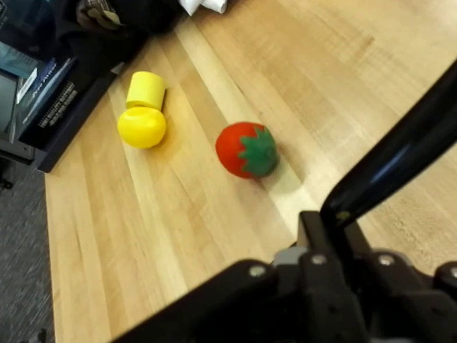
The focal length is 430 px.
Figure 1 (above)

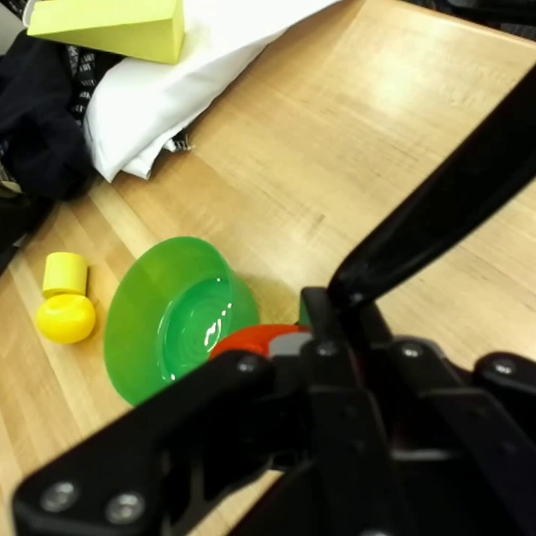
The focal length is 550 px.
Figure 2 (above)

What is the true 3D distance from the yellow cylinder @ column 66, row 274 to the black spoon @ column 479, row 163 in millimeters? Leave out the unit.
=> 440
